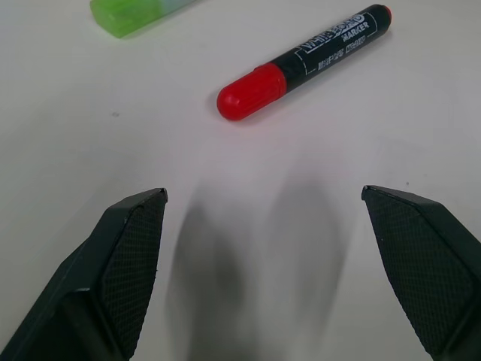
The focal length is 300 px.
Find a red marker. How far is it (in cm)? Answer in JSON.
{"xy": [271, 80], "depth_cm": 13.8}
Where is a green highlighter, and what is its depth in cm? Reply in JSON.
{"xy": [121, 16], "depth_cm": 15.9}
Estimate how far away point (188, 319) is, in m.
0.10
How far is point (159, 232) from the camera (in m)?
0.09
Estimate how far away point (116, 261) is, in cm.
6.2
